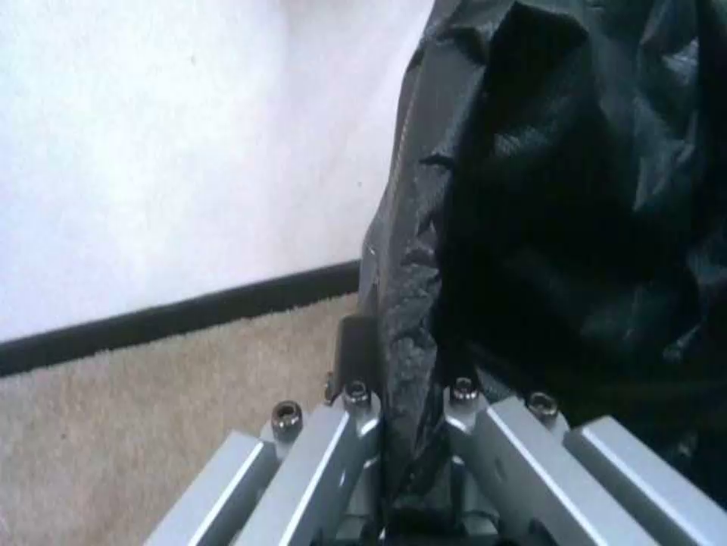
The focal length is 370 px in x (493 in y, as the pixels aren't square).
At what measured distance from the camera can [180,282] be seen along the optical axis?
582 mm

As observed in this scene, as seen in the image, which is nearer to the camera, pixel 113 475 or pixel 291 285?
pixel 113 475

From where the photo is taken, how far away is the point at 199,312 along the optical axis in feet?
2.027

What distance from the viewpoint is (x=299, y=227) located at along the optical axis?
0.580 metres

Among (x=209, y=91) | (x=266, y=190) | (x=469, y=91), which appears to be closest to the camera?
(x=469, y=91)

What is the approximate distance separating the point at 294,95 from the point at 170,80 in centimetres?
14.1

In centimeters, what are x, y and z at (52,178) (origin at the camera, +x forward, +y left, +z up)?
(45.0, 37.9, 8.9)

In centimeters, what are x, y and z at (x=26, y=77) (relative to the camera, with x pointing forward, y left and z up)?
(38.8, 35.3, 15.6)

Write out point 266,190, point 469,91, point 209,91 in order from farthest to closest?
point 266,190
point 209,91
point 469,91

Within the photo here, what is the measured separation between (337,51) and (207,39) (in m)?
0.147

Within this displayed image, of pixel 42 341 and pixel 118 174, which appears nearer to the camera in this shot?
pixel 118 174

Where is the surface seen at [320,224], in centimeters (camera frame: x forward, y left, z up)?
(58.6, 6.4, 6.1)

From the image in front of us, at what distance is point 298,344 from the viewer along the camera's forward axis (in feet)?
2.021

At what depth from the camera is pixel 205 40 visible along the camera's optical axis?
16.10 inches

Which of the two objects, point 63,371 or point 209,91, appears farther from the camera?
point 63,371

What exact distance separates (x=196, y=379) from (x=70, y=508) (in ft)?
0.624

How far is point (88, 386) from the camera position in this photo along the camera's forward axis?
1.904 ft

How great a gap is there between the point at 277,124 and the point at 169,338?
348 millimetres

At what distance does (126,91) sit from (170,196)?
0.113 m

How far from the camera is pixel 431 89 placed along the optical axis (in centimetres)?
13.0

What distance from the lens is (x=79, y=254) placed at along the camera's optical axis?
514 mm

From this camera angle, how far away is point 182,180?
491 millimetres

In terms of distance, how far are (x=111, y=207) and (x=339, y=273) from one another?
0.340 m
